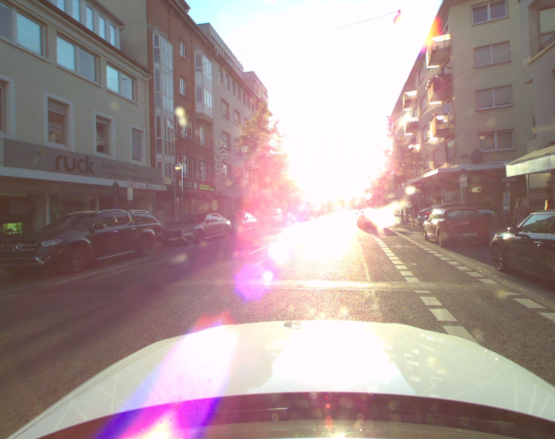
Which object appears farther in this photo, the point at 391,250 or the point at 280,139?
the point at 280,139

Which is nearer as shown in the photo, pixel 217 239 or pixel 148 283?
pixel 148 283

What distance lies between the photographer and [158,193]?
60.2ft

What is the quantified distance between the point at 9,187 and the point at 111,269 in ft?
15.1

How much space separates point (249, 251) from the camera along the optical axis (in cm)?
1302

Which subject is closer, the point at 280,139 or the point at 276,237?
the point at 276,237

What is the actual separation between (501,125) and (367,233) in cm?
1241

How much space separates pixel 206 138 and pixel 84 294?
21.6 m

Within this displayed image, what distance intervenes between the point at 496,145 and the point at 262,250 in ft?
62.0

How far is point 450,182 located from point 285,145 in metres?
14.1

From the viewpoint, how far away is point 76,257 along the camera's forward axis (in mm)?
9328

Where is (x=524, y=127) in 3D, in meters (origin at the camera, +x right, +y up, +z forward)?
(16.85, 6.11, 19.66)

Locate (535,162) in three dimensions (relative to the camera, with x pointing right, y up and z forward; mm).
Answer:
(9396, 2026, 10563)

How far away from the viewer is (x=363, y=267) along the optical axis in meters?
8.27

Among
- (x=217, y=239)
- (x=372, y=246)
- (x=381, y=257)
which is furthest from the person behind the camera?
(x=217, y=239)

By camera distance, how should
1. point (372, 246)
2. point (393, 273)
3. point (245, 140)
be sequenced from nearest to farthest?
point (393, 273), point (372, 246), point (245, 140)

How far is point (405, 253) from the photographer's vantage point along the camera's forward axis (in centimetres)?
1072

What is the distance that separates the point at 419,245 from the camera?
13.2 m

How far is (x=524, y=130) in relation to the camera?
19698mm

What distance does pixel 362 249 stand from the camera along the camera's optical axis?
1202 cm

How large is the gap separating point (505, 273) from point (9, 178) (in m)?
14.3

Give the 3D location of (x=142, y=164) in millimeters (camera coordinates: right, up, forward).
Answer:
(-7862, 3216, 19219)

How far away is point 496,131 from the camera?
67.2ft
